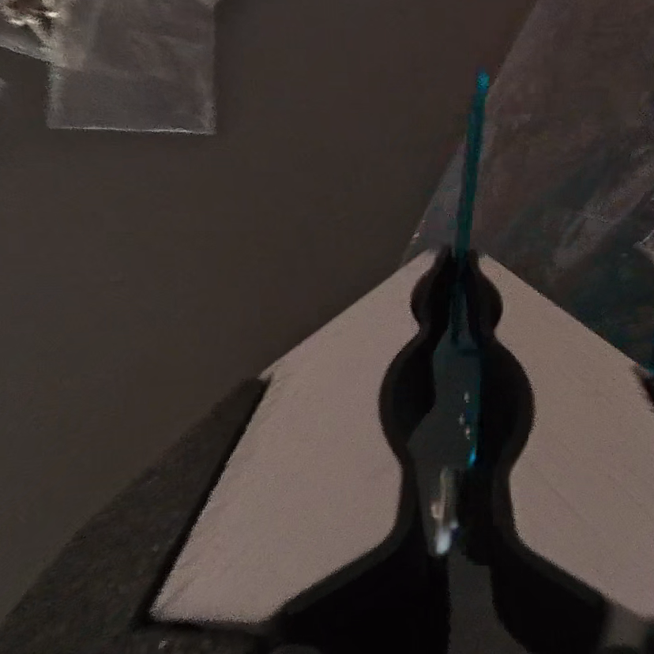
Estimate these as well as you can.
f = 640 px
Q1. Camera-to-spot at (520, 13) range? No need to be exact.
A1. Around 181 mm.

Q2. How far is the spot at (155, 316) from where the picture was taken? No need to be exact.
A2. Around 175 mm.

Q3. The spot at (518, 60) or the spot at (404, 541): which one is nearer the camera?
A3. The spot at (404, 541).

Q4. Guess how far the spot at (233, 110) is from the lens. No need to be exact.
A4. Around 183 mm.

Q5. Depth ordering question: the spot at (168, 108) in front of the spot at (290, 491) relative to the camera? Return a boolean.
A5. False

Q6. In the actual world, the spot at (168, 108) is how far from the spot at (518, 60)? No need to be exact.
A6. Around 99 mm.

